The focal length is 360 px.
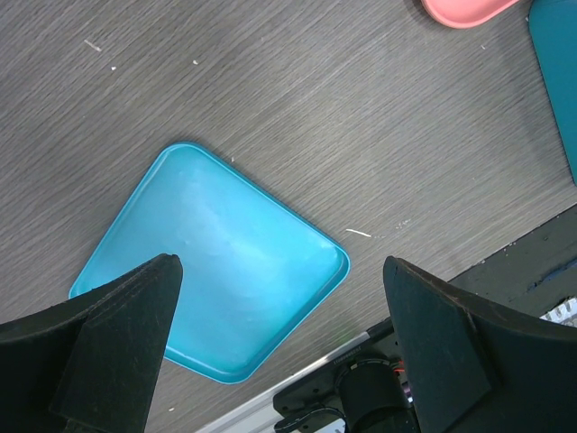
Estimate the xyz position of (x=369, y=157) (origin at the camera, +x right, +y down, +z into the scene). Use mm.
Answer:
(64, -49, 284)

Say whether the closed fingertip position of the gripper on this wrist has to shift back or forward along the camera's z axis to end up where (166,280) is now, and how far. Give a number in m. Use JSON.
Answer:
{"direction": "back", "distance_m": 0.019}

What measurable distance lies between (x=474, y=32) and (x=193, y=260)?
0.281m

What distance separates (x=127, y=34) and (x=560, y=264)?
426 mm

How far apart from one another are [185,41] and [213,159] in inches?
3.20

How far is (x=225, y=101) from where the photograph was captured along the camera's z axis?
0.256 meters

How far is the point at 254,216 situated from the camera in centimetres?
29.4

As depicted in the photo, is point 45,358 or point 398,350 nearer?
point 45,358

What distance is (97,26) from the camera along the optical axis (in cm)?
22.9

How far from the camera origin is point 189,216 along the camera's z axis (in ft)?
0.946

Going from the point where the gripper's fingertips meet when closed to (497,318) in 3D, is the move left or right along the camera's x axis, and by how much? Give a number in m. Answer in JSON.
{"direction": "right", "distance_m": 0.051}

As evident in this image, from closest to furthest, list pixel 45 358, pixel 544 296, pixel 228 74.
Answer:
1. pixel 45 358
2. pixel 228 74
3. pixel 544 296

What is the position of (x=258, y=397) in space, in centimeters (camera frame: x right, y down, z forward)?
(-3.3, 19.3, 38.0)

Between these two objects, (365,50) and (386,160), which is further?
(386,160)

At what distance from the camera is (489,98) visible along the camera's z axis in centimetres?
27.4

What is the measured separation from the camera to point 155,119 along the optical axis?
0.840 feet

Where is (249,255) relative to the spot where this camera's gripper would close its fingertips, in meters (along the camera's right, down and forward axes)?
(-0.031, 0.014, 0.159)

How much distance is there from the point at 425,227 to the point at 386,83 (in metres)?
0.130

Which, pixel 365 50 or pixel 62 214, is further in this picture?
pixel 62 214

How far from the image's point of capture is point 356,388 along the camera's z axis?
1.096ft

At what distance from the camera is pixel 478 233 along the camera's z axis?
323 millimetres

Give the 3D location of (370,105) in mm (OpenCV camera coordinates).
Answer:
(61, -86, 267)

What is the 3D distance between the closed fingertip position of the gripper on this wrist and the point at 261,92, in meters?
0.154

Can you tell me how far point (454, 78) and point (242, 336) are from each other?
290mm

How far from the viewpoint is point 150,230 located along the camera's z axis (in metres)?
0.290

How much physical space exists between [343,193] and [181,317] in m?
0.187

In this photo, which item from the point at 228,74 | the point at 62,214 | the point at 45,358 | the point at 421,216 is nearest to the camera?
the point at 45,358
